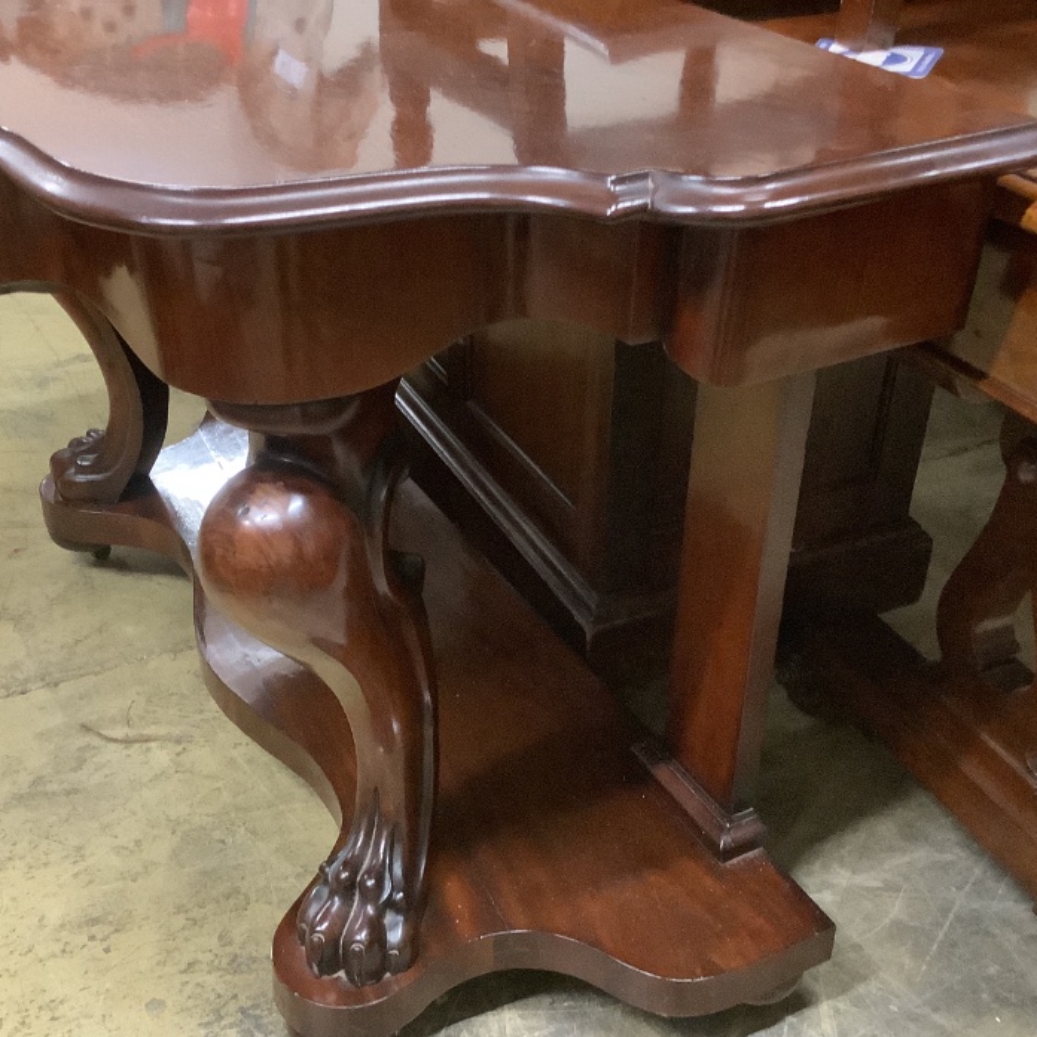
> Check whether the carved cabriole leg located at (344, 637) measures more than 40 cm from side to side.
no
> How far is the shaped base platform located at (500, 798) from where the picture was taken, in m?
1.812
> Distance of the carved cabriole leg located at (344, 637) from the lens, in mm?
1516
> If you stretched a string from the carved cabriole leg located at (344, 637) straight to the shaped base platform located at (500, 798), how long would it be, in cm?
37.2
